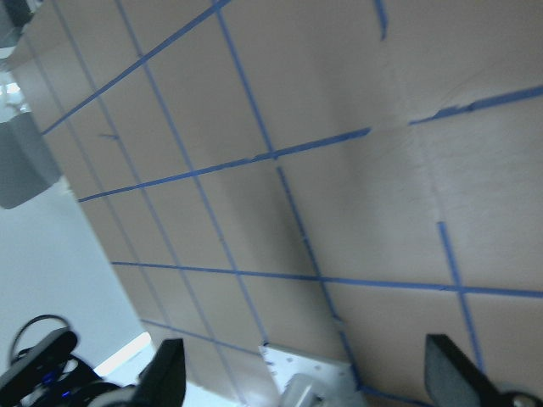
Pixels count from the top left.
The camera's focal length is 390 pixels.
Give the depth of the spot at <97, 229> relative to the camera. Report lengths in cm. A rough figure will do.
132 centimeters
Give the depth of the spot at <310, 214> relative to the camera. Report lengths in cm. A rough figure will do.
65 centimeters
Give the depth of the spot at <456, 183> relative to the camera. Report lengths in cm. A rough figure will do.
47 centimeters
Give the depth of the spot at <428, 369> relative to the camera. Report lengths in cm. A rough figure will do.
14 centimeters
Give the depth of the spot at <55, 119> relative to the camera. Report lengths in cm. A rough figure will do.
116 centimeters
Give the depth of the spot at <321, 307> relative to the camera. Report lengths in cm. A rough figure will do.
74 centimeters
